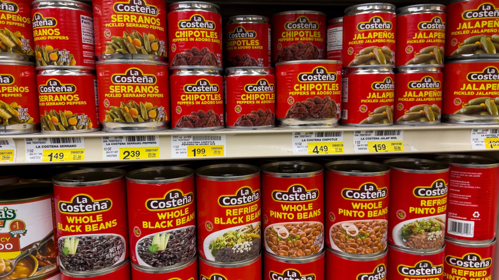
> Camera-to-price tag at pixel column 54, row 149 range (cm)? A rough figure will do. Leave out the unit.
46
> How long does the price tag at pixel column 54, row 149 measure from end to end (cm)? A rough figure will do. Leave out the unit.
6
